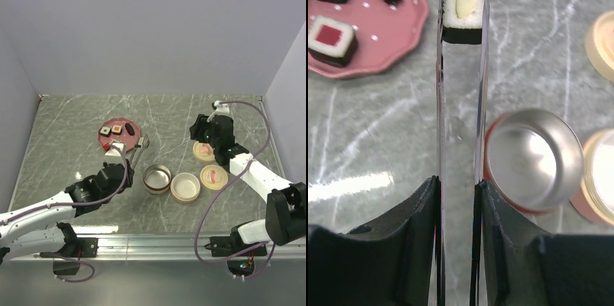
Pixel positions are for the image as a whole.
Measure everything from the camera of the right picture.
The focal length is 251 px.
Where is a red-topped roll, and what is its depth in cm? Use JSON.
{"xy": [329, 39], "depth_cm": 25.8}
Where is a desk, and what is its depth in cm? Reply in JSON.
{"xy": [363, 140], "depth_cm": 27.7}
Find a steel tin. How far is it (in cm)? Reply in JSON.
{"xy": [536, 159], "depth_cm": 30.8}
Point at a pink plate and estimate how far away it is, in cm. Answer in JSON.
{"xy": [389, 44], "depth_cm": 29.7}
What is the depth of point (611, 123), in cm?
35.9
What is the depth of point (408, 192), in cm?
27.6
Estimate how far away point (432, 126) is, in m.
0.298
